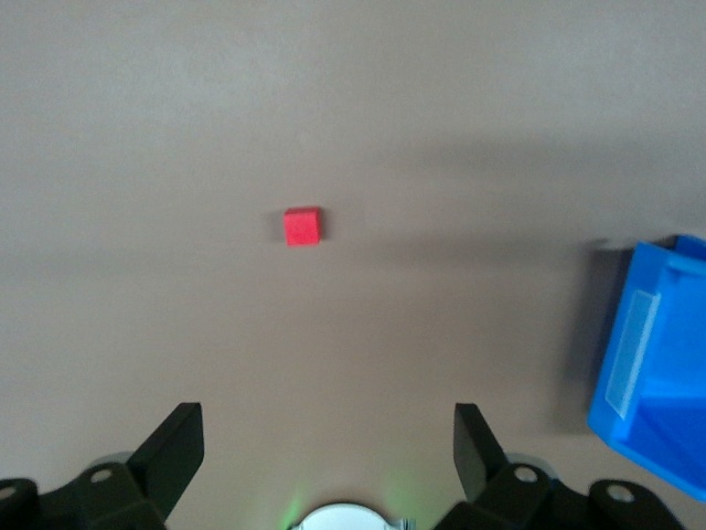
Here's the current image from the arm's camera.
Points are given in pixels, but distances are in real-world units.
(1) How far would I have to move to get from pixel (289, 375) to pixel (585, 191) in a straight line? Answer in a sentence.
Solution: The direct distance between pixel (289, 375) and pixel (585, 191) works out to 40.9 cm.
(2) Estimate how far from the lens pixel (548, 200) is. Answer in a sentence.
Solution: The camera sees pixel (548, 200) at a depth of 46.4 cm.
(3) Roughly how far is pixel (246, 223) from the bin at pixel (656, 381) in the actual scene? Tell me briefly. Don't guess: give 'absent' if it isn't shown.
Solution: Straight-line distance, pixel (246, 223) to the bin at pixel (656, 381): 54.6 cm.
